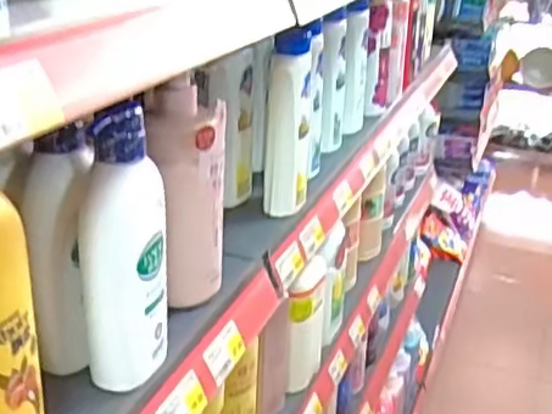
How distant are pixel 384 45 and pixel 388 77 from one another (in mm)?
66

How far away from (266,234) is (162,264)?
27.5 centimetres

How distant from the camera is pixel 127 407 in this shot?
20.54 inches

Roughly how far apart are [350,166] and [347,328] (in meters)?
0.32

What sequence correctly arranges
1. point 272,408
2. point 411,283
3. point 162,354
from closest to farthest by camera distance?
1. point 162,354
2. point 272,408
3. point 411,283

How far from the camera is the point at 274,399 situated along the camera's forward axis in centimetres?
99.0

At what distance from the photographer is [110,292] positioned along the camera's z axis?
495mm

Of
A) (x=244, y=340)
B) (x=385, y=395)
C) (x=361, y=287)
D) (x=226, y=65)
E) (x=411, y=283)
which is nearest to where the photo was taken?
(x=244, y=340)

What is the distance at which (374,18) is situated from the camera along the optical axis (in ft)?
3.76

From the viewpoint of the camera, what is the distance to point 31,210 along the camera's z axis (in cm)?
49.3

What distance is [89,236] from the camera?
19.15 inches

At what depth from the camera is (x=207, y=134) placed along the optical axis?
58.6cm

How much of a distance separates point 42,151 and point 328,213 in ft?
1.50

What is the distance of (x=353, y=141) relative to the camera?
1100 millimetres

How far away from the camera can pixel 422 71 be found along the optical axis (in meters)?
1.51

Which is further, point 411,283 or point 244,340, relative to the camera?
point 411,283

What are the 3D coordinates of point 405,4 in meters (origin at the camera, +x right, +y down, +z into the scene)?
(0.216, -0.339, 1.227)

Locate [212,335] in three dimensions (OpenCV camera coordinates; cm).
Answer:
(-5.5, 11.1, 62.9)

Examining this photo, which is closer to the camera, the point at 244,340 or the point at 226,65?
the point at 244,340

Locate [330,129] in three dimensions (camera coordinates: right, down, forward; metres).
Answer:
(0.077, -0.109, 1.031)

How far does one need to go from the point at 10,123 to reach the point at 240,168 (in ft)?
1.85

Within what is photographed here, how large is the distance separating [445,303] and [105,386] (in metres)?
2.39

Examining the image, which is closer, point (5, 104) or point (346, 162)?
point (5, 104)
